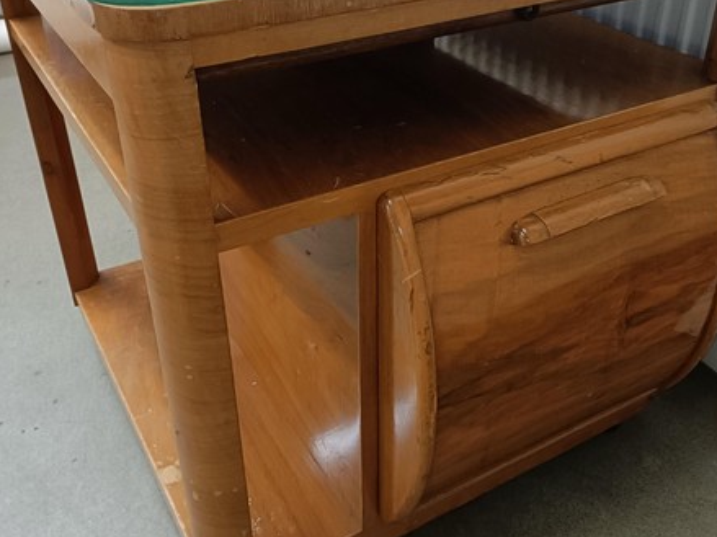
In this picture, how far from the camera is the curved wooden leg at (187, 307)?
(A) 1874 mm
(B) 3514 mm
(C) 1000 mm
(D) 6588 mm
(C)
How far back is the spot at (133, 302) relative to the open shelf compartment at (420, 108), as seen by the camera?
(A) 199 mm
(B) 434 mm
(B)
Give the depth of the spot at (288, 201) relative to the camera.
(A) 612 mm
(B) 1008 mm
(B)
